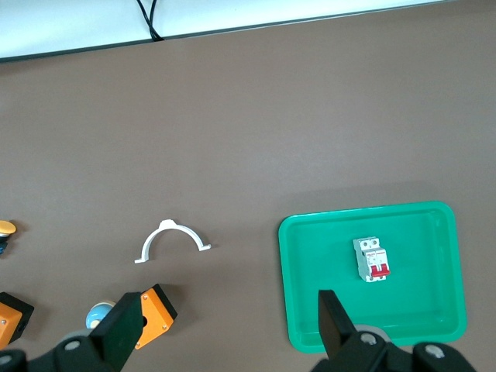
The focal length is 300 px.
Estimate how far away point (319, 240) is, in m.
0.592
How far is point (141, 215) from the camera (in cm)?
60.3
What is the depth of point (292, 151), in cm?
59.5
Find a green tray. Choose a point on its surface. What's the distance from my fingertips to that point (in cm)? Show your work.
Where the fingertips would meet: pixel (230, 296), depth ≈ 16.4 cm
Green tray: pixel (310, 310), depth ≈ 58.8 cm
Forward = object depth - fingertip depth = 58.8 - 16.4 = 42.4 cm
Right of the fingertips ≈ 13.0 cm
Down from the fingertips ≈ 18.3 cm
Distance = √(forward² + right² + down²) = √(42.4² + 13.0² + 18.3²) = 48.0 cm
